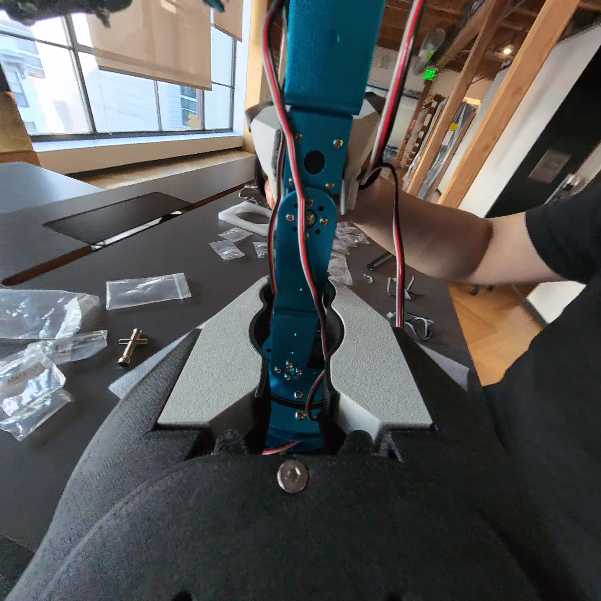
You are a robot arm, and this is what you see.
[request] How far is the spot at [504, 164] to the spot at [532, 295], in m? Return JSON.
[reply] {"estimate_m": 3.045}
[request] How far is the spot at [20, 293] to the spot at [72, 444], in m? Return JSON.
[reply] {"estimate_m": 0.195}
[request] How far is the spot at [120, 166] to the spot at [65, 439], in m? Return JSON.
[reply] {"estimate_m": 4.641}
